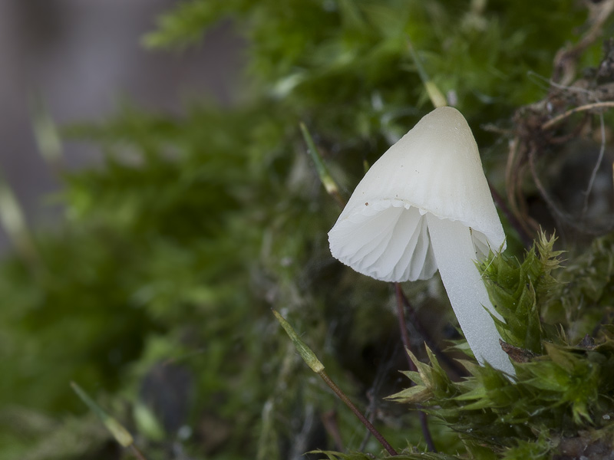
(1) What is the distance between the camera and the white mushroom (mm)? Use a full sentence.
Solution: The white mushroom is at a depth of 65 mm.
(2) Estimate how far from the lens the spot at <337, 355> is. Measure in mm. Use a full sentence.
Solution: In this image, the depth of the spot at <337, 355> is roughly 86 mm.
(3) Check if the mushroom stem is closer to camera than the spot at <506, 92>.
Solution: Yes.
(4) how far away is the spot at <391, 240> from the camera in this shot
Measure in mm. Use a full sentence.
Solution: The spot at <391, 240> is at a depth of 70 mm.
